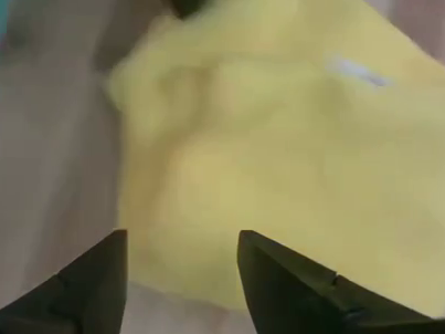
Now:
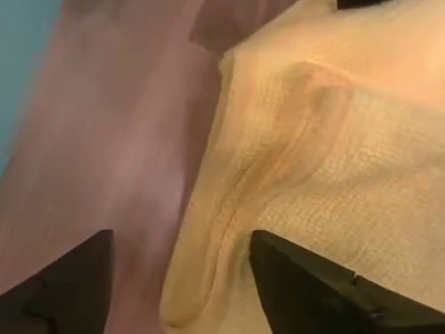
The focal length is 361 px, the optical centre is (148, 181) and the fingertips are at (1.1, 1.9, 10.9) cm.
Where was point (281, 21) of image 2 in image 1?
[146, 37]
